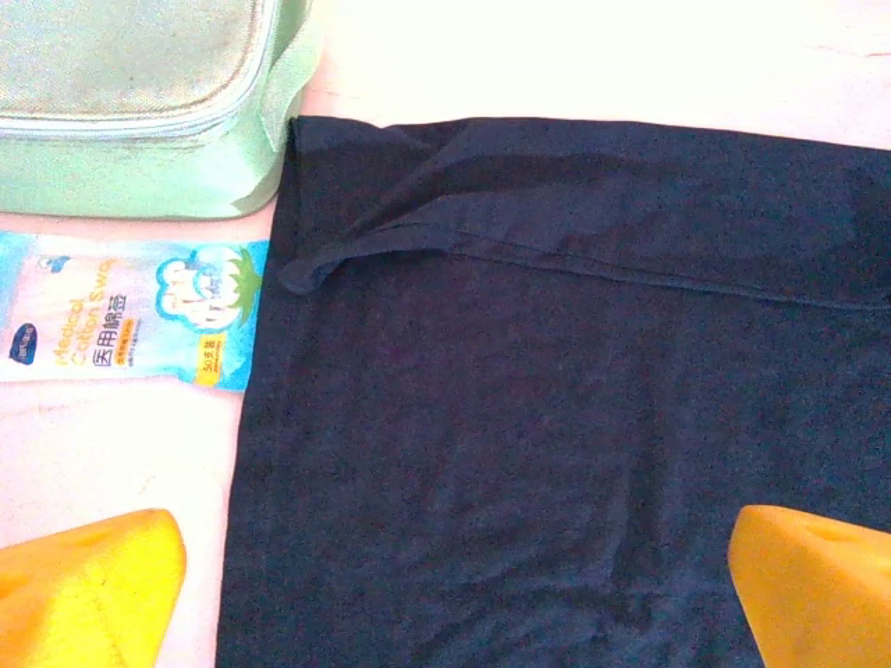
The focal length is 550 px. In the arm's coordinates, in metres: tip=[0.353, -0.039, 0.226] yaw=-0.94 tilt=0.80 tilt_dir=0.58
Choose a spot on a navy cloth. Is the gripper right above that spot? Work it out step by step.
Navy cloth: at (554, 341)
Going straight down, the gripper lands at: (433, 534)
Error right in the image ~ 0.071 m
Error up in the image ~ 0.107 m
Image right, in the arm's axes = (cos(yaw), sin(yaw)) = (cos(-0.94), sin(-0.94)) = (0.590, -0.808)
Image up, in the arm's axes = (-sin(yaw), cos(yaw)) = (0.808, 0.590)
Move = error right * image right + error up * image up = 0.071 * (0.590, -0.808) + 0.107 * (0.808, 0.590) = (0.128, 0.006) m
Target = tip + move = (0.353, -0.039) + (0.128, 0.006) = (0.481, -0.033) m
Length of the move = sqrt(0.128**2 + 0.006**2) = 0.128 m
Lined up (within 0.02 m)? 0.128 >= 0.02, so no
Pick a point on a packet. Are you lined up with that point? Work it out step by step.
Packet: at (91, 309)
Going straight down, the gripper lands at: (433, 534)
Error right in the image ~ -0.199 m
Error up in the image ~ 0.123 m
Image right, in the arm's axes = (cos(yaw), sin(yaw)) = (cos(-0.94), sin(-0.94)) = (0.590, -0.808)
Image up, in the arm's axes = (-sin(yaw), cos(yaw)) = (0.808, 0.590)
Move = error right * image right + error up * image up = -0.199 * (0.590, -0.808) + 0.123 * (0.808, 0.590) = (-0.018, 0.233) m
Target = tip + move = (0.353, -0.039) + (-0.018, 0.233) = (0.335, 0.194) m
Length of the move = sqrt((-0.018)**2 + 0.233**2) = 0.234 m
Lined up (within 0.02 m)? 0.234 >= 0.02, so no
